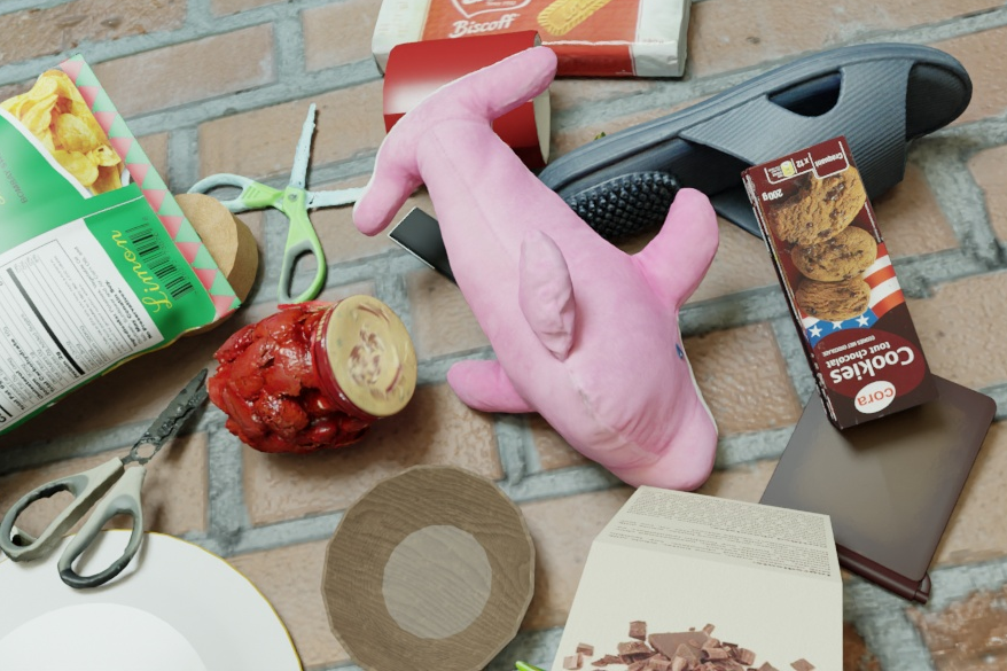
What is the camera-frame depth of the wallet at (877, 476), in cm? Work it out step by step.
Opposite edges: (933, 375), (853, 573)
True size across the view ≈ 11.3 cm
Apparent size = sqrt((933 - 853)^2 + (573 - 375)^2) = 214 px
Focal length ≈ 1050 px
Distance from the camera = focal length * true size / apparent size = 1050 * 11.3 / 214 = 55.4 cm
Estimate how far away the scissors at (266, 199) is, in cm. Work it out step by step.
Opposite edges: (217, 173), (305, 302)
True size across the view ≈ 10.9 cm
Apparent size = sqrt((305 - 217)^2 + (302 - 173)^2) = 156 px
Distance from the camera = focal length * true size / apparent size = 1050 * 10.9 / 156 = 73.4 cm
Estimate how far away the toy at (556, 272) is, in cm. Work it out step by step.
Opposite edges: (445, 85), (698, 487)
True size across the view ≈ 25.4 cm
Apparent size = sqrt((698 - 445)^2 + (487 - 85)^2) = 475 px
Distance from the camera = focal length * true size / apparent size = 1050 * 25.4 / 475 = 56.1 cm
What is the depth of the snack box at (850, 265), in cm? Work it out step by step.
Opposite edges: (795, 152), (887, 416)
True size across the view ≈ 14.6 cm
Apparent size = sqrt((887 - 795)^2 + (416 - 152)^2) = 280 px
Distance from the camera = focal length * true size / apparent size = 1050 * 14.6 / 280 = 54.8 cm
